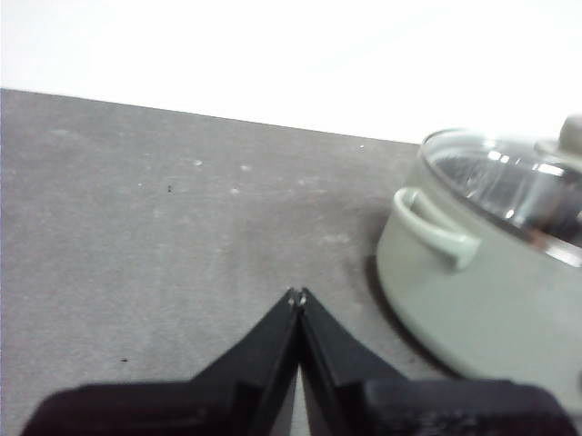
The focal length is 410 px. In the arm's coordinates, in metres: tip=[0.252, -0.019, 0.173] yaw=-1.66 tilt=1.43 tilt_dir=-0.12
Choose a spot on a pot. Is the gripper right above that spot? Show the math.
Pot: pixel (479, 256)
Going straight down, the gripper lands: below the picture
Error right in the picture ≈ 0.132 m
Error up in the picture ≈ 0.125 m
Picture right, in the arm's axes = (cos(yaw), sin(yaw)) = (cos(-1.66), sin(-1.66)) = (-0.089, -0.996)
Picture up, in the arm's axes = (-sin(yaw), cos(yaw)) = (0.996, -0.089)
Move = error right × picture right + error up × picture up = 0.132 × (-0.089, -0.996) + 0.125 × (0.996, -0.089) = (0.113, -0.143) m
Target = tip + move = (0.252, -0.019) + (0.113, -0.143) = (0.365, -0.162) m
Distance to move = √(0.113² + (-0.143)²) = 0.182 m
Lined up (within 0.02 m)? 0.182 ≥ 0.02, so no
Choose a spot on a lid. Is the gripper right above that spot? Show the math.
Lid: pixel (522, 183)
Going straight down, the gripper lands: below the picture
Error right in the picture ≈ 0.250 m
Error up in the picture ≈ 0.294 m
Picture right, in the arm's axes = (cos(yaw), sin(yaw)) = (cos(-1.66), sin(-1.66)) = (-0.089, -0.996)
Picture up, in the arm's axes = (-sin(yaw), cos(yaw)) = (0.996, -0.089)
Move = error right × picture right + error up × picture up = 0.250 × (-0.089, -0.996) + 0.294 × (0.996, -0.089) = (0.271, -0.275) m
Target = tip + move = (0.252, -0.019) + (0.271, -0.275) = (0.523, -0.294) m
Distance to move = √(0.271² + (-0.275)²) = 0.386 m
Lined up (within 0.02 m)? 0.386 ≥ 0.02, so no
